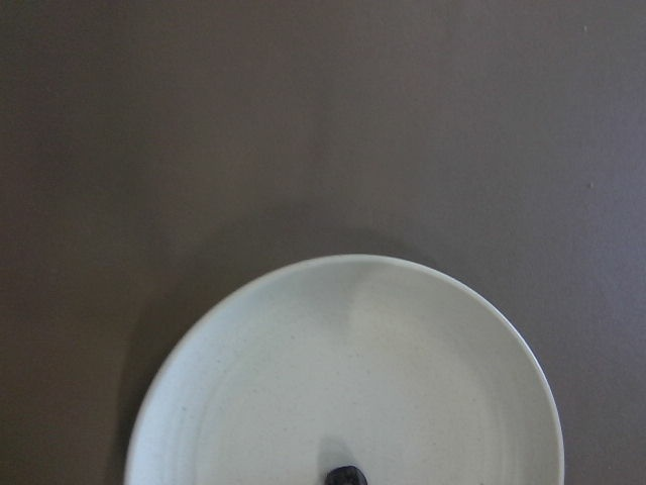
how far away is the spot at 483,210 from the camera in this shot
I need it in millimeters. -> I'd estimate 257mm.
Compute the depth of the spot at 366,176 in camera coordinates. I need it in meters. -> 0.249m.
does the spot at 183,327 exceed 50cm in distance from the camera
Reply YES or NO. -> NO
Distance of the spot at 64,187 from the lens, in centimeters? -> Looks like 22.9cm.
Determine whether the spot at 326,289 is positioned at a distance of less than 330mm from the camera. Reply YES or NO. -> YES
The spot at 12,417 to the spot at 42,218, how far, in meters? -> Estimated: 0.097m.
